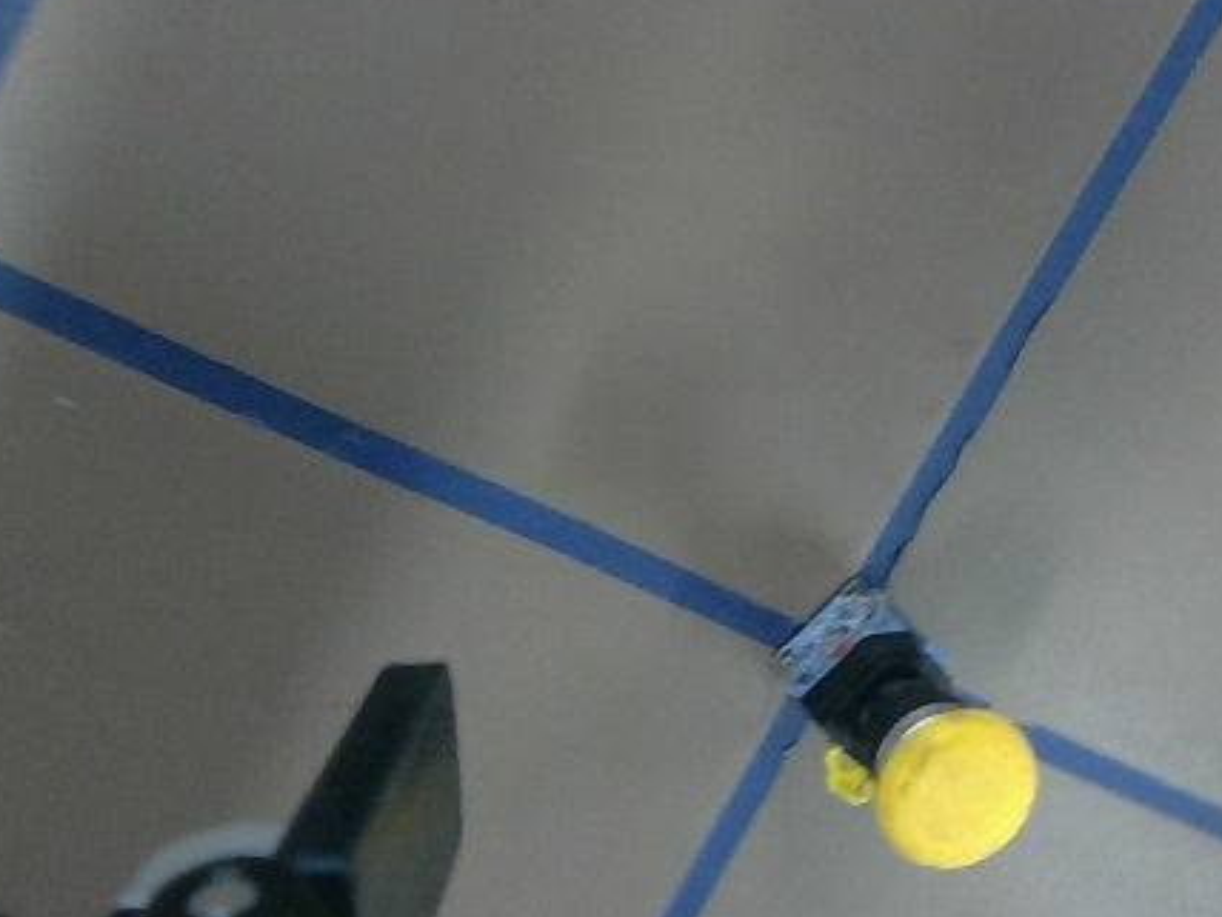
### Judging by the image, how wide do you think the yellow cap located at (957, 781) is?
4.0 cm

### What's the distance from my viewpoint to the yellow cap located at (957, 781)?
32.7 cm

